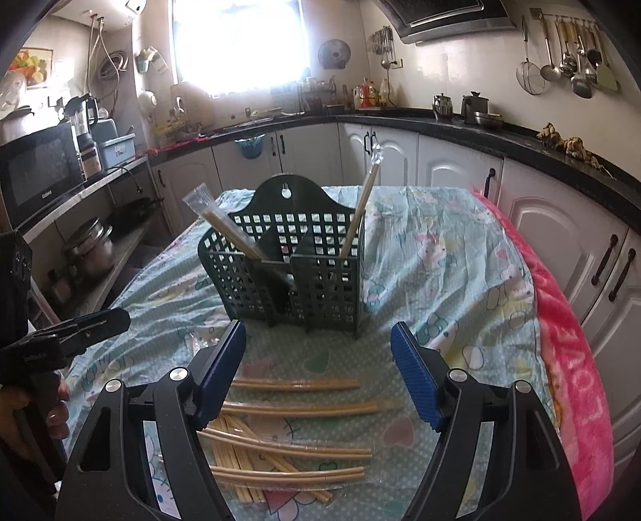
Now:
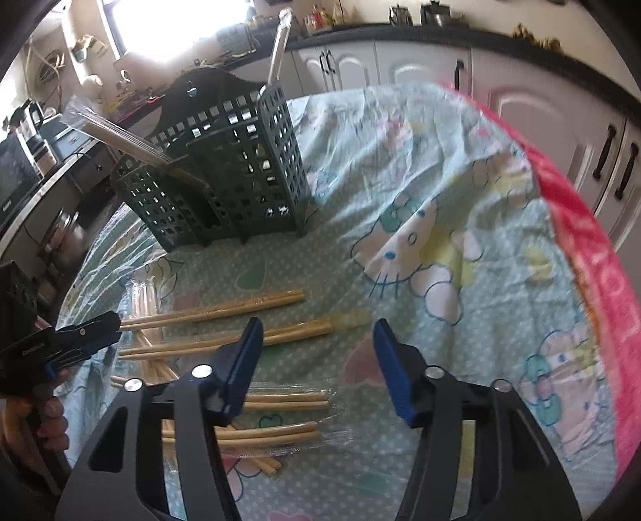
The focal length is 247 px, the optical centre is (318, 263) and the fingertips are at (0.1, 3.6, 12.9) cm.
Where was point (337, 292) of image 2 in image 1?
[382, 385]
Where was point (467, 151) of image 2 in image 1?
[486, 276]
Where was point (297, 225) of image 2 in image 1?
[356, 329]
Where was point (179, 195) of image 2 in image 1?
[264, 285]
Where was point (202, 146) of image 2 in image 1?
[302, 261]
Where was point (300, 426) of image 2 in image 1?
[350, 469]
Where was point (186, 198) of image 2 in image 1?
[270, 289]
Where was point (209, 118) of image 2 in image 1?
[296, 222]
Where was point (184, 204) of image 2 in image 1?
[266, 293]
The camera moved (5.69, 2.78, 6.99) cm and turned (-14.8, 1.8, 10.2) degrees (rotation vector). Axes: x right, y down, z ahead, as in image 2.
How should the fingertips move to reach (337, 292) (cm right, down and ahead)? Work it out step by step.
Same point in image 1: (382, 385)
Lens distortion: too large to triangulate
Depth by eye ~ 16.7 cm
Right of the camera = (x - centre x) * depth / focal length = (337 - 318) * 16.7 / 247 = 1.3 cm
Down from the camera = (y - centre y) * depth / focal length = (292 - 263) * 16.7 / 247 = 2.0 cm
Offset = (right, down, depth) - fingertips = (1.3, 2.0, 16.7) - (0.1, 3.6, 12.9) = (1.2, -1.6, 3.8) cm
Between the fingers? no
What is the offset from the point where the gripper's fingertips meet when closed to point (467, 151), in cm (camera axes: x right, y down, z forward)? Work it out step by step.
Same point in image 1: (486, 276)
Lens distortion: too large to triangulate
Depth by eye ~ 21.9 cm
Right of the camera ~ 16.7 cm
Down from the camera ~ -12.5 cm
Offset = (right, down, depth) - fingertips = (16.7, -12.5, 21.9) - (0.1, 3.6, 12.9) = (16.6, -16.1, 9.0) cm
Between the fingers? no
